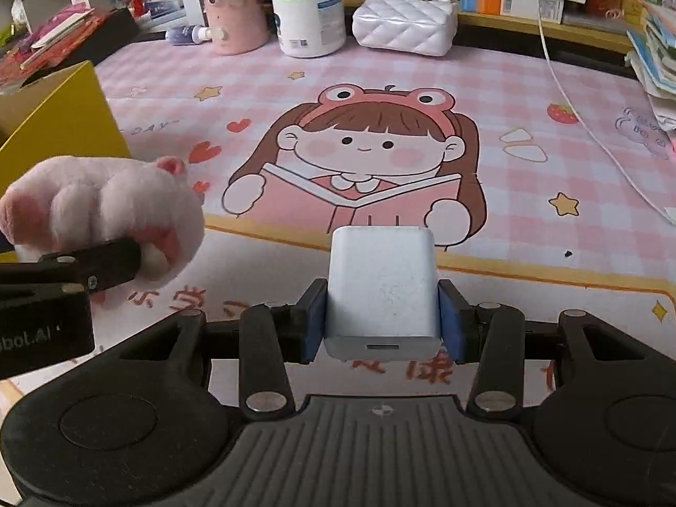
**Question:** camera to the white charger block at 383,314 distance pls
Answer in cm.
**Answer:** It's about 12.4 centimeters away.

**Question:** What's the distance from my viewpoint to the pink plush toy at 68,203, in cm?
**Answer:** Maybe 12.2 centimeters.

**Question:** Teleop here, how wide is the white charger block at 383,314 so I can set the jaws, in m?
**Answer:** Close to 0.037 meters.

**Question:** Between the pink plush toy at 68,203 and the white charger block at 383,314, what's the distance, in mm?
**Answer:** It's about 133 millimeters.

